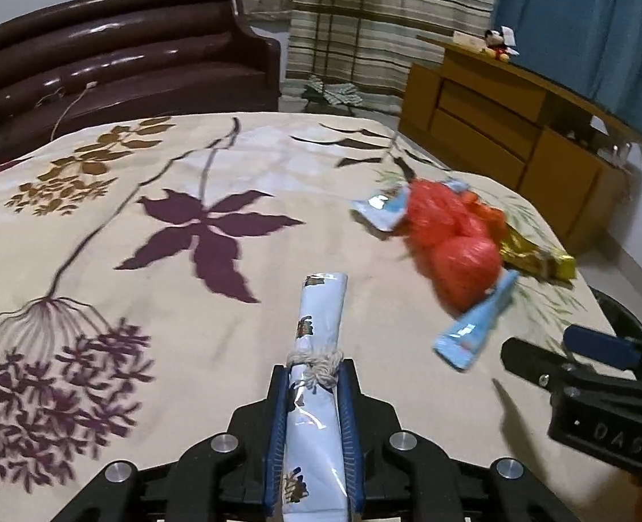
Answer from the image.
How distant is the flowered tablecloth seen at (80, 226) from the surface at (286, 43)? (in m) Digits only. 2.61
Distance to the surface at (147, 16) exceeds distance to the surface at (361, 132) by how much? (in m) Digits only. 1.18
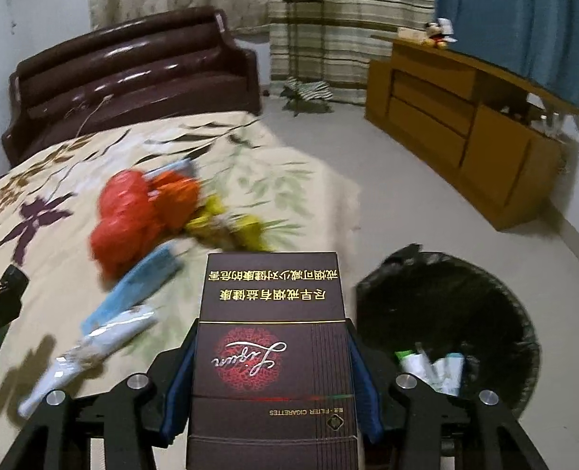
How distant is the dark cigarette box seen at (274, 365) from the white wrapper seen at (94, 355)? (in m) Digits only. 0.12
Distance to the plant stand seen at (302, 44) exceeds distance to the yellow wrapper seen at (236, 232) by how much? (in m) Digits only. 1.78
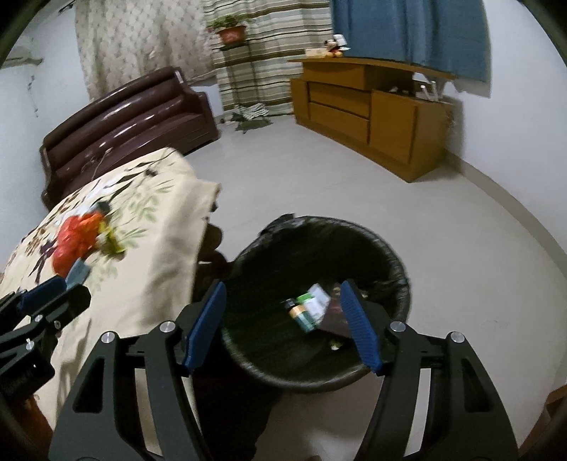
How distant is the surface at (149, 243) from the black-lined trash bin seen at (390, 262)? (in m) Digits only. 0.28
